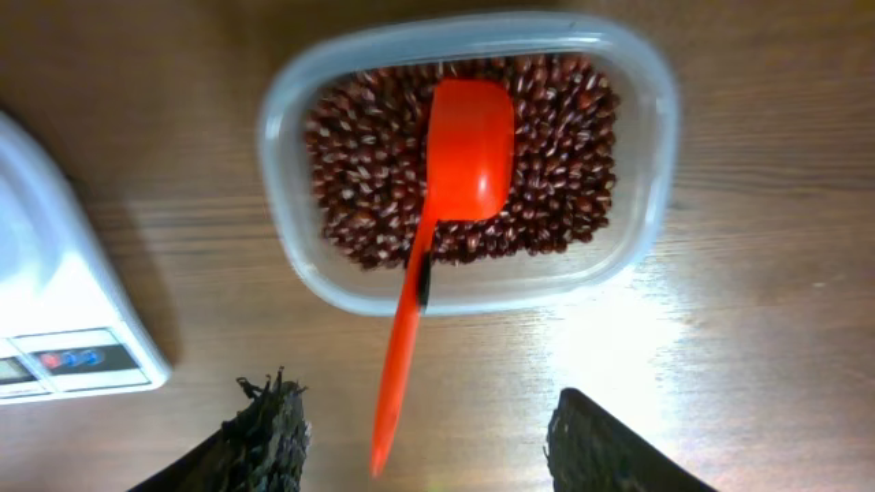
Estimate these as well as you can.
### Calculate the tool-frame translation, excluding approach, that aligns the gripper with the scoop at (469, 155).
right 13 mm, up 32 mm

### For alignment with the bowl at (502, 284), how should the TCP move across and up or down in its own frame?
right 31 mm, down 32 mm

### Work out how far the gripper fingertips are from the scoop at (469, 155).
103 mm

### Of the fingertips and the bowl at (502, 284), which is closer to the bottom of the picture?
the fingertips

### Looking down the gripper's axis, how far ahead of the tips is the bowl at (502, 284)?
110 mm

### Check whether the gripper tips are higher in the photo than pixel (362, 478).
yes

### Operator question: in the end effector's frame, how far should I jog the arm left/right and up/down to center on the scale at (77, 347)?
left 232 mm, down 107 mm

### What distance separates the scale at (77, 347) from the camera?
284 mm

